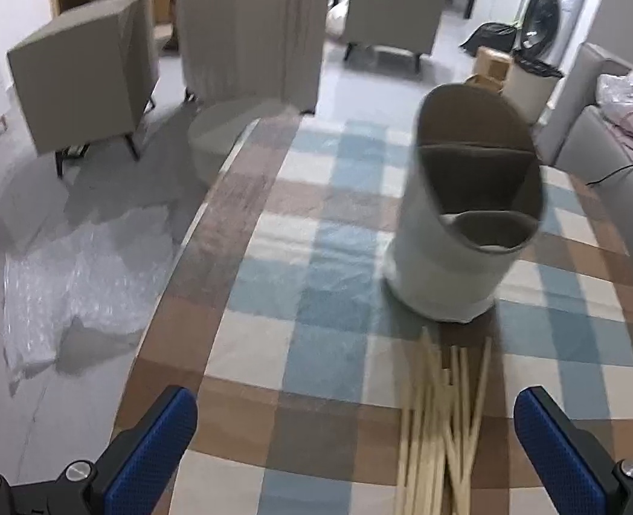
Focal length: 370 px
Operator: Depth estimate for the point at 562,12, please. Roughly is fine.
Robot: ~120 cm
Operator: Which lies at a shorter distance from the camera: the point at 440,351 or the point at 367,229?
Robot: The point at 440,351
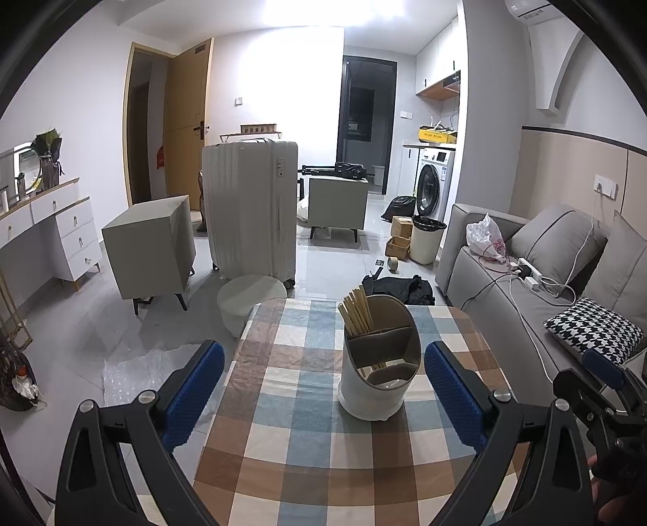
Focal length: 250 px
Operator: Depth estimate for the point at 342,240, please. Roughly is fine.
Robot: ~191 cm
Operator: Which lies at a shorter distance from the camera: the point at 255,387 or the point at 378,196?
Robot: The point at 255,387
